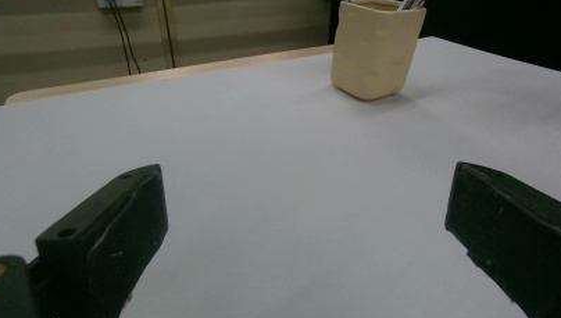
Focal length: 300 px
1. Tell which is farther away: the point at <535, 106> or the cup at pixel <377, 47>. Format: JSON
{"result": "point at <535, 106>"}
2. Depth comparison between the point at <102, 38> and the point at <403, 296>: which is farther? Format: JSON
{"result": "point at <102, 38>"}
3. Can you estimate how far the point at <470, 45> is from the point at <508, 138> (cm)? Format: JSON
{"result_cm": 89.7}
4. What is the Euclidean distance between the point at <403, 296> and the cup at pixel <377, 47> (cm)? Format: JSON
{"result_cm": 27.0}
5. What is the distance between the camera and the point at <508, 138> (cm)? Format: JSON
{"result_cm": 33.2}
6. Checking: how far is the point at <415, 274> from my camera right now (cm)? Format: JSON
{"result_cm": 19.2}
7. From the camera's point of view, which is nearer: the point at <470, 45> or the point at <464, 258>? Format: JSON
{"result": "point at <464, 258>"}
